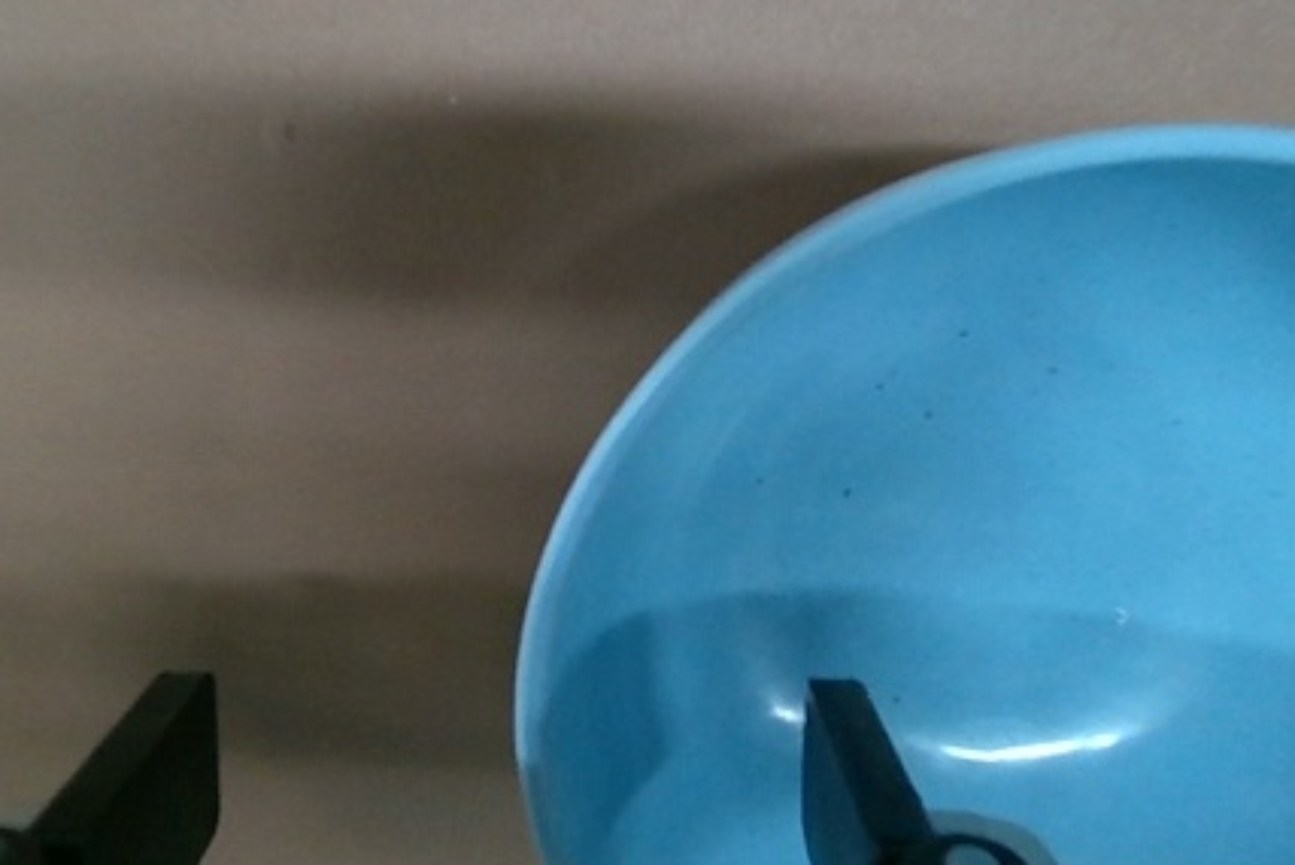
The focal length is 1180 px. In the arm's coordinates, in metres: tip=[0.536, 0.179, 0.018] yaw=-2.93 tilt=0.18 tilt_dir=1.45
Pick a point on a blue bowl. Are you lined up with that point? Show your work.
Blue bowl: at (1126, 444)
Spot straight below the gripper: (529, 626)
Offset right in the image ≈ 0.087 m
Offset up in the image ≈ 0.034 m
Image right, in the arm's axes = (cos(yaw), sin(yaw)) = (cos(-2.93), sin(-2.93)) = (-0.978, -0.210)
Image up, in the arm's axes = (-sin(yaw), cos(yaw)) = (0.210, -0.978)
Move = offset right × image right + offset up × image up = 0.087 × (-0.978, -0.210) + 0.034 × (0.210, -0.978) = (-0.078, -0.052) m
New position = tip + move = (0.536, 0.179) + (-0.078, -0.052) = (0.458, 0.127) m
Distance to move = √((-0.078)² + (-0.052)²) = 0.094 m
Lined up (within 0.02 m)? 0.094 ≥ 0.02, so no
